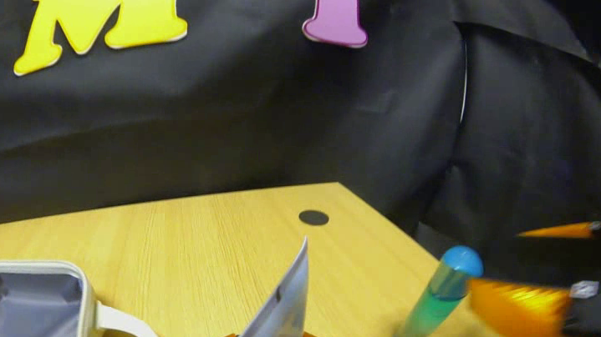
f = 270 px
### Give me the direct distance from the pale wooden table at pixel (205, 237) to the spot at pixel (43, 180).
360 mm

### distance camera the spot at pixel (414, 62)
562 mm

### How do the pale wooden table at pixel (205, 237) and the spot at pixel (359, 35) compare, which is closer to the camera?
the pale wooden table at pixel (205, 237)

### What's the range from the camera to the spot at pixel (118, 238)?
329 mm

### camera to the spot at pixel (79, 304) distance pls
173 mm

### How distant is the spot at pixel (79, 304) from the spot at pixel (226, 234)?
238 mm

